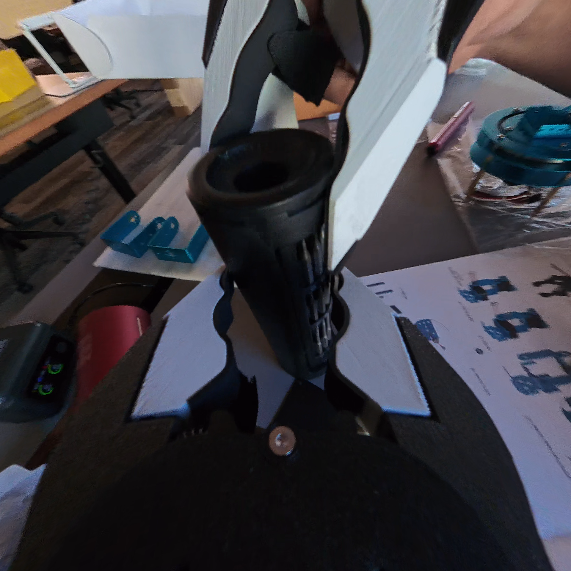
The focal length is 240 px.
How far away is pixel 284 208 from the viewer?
7.6 cm

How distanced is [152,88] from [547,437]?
15.475 feet

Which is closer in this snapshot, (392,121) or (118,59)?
(392,121)

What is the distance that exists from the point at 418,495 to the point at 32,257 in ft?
7.461

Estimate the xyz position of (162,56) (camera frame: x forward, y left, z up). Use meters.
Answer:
(0.433, 0.222, 0.413)

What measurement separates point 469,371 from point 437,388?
0.588 feet

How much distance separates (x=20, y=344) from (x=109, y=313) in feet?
0.244

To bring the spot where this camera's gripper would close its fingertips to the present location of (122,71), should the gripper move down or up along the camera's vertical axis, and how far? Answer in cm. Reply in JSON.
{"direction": "up", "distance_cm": 38.9}

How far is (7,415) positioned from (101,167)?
4.743ft

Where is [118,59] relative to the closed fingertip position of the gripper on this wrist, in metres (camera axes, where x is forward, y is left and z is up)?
(0.284, 0.305, 0.398)

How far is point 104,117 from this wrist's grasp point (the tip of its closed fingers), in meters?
1.230

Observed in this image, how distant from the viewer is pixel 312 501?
0.142ft

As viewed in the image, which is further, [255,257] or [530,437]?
[530,437]

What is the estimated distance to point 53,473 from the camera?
50mm

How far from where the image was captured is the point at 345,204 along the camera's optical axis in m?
0.078

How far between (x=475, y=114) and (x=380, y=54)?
53.7cm

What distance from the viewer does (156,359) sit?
7.4cm

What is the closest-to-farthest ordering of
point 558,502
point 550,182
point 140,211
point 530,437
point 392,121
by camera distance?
point 392,121 → point 558,502 → point 530,437 → point 550,182 → point 140,211

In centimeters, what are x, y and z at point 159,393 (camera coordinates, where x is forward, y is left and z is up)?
(6.5, 3.4, -2.9)

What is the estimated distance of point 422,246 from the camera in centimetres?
28.1

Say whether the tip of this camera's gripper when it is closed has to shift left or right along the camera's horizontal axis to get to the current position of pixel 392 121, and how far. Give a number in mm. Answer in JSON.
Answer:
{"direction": "right", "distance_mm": 31}

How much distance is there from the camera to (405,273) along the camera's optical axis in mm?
263

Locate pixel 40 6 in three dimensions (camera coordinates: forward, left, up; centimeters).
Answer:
(75.3, 76.9, 87.7)

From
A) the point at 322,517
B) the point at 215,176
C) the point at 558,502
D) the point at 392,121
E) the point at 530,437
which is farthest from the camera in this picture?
the point at 530,437

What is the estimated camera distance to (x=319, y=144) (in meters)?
0.088

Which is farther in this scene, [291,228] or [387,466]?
[291,228]

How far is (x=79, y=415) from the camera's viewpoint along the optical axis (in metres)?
0.060
